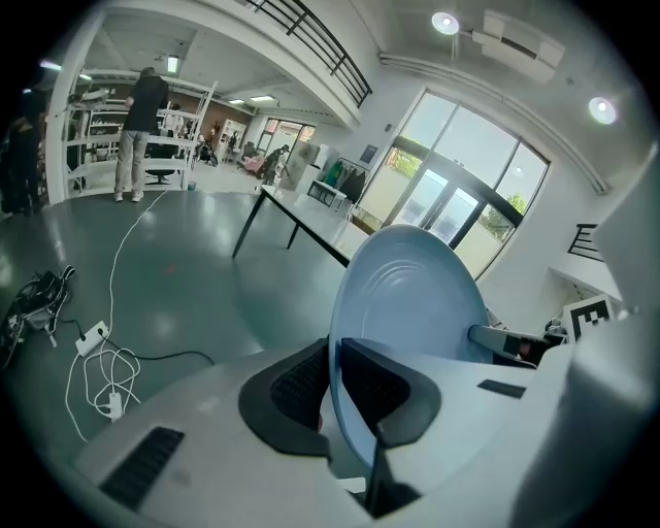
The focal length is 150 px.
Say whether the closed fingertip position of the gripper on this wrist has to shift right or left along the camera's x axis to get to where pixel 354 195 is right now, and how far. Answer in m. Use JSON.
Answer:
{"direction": "right", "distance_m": 0.474}

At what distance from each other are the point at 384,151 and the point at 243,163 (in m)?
4.98

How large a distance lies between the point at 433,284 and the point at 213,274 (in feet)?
4.52

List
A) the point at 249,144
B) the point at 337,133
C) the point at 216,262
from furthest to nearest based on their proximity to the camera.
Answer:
the point at 249,144 > the point at 337,133 > the point at 216,262

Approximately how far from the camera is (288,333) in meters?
1.01

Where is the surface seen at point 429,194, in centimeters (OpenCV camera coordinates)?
(215.3, -154.9, 297.5)

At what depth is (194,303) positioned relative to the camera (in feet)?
2.66

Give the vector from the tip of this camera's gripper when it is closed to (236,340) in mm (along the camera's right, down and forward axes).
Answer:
(-588, 414, 690)

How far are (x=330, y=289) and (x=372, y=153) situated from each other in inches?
132.11

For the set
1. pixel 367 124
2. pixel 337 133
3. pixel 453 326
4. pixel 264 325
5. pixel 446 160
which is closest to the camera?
pixel 453 326

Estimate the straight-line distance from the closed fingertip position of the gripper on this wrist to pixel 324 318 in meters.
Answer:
1.24

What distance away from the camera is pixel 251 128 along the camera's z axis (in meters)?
4.86

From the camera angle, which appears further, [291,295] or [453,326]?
[291,295]

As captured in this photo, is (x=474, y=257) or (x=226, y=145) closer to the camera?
(x=474, y=257)

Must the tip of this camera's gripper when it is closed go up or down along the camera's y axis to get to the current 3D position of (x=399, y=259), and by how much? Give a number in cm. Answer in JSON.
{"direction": "up", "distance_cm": 5.9}

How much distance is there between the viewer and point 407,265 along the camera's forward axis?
176 millimetres

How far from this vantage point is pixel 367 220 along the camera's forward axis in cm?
385.5

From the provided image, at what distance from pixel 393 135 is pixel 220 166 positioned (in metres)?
5.54

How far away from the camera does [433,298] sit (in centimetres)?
17.9

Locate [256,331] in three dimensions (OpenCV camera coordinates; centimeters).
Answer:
(-49.8, 44.3, 91.1)

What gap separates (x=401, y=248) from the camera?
6.67 inches

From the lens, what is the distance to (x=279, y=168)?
13.350ft

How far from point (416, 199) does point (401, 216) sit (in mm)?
505

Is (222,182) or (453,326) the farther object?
(222,182)

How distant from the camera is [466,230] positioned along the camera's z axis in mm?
2685

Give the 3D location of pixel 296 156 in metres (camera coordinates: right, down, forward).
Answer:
(-0.980, -2.926, 3.681)

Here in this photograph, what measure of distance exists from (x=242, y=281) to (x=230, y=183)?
377.7 cm
